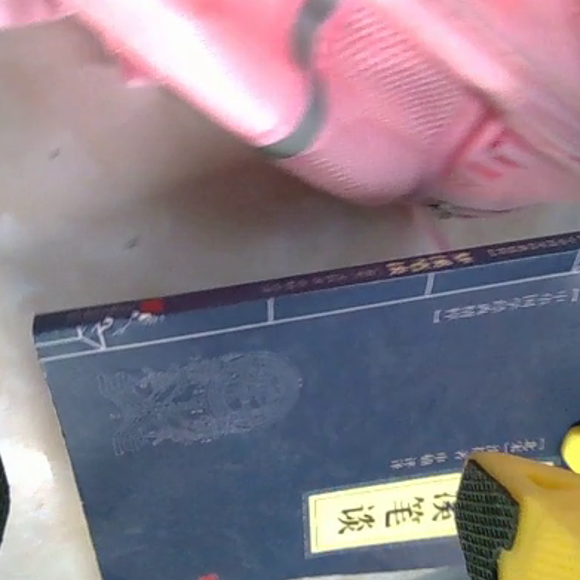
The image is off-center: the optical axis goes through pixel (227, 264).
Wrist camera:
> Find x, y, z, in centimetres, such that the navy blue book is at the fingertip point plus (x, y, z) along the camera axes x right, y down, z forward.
1.7, 2.0, 9.9
